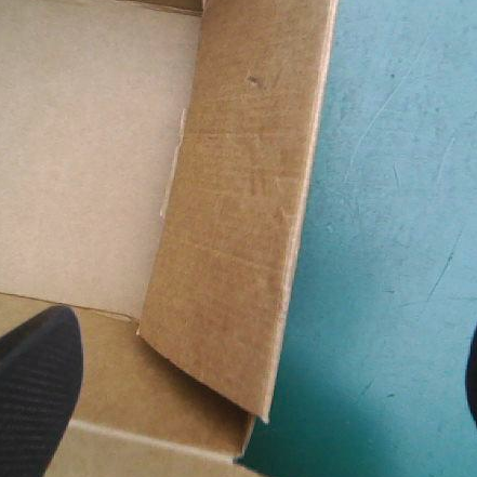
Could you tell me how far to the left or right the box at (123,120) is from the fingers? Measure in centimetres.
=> 8.6 centimeters left
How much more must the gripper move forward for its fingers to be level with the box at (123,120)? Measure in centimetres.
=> about 20.4 centimeters
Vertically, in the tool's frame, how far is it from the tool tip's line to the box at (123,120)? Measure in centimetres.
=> 1.0 centimeters up
